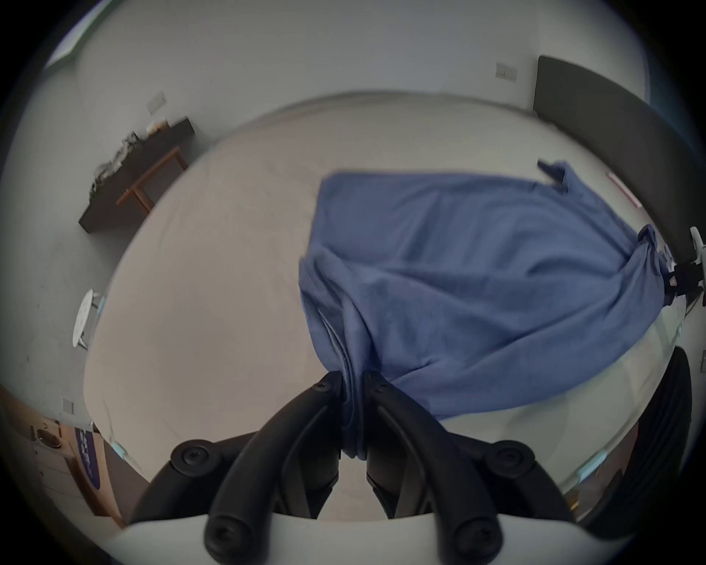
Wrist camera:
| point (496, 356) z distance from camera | 14.0 cm |
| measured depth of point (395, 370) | 14.4 cm |
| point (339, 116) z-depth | 56.7 cm |
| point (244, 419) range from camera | 14.2 cm |
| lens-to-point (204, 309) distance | 21.0 cm |
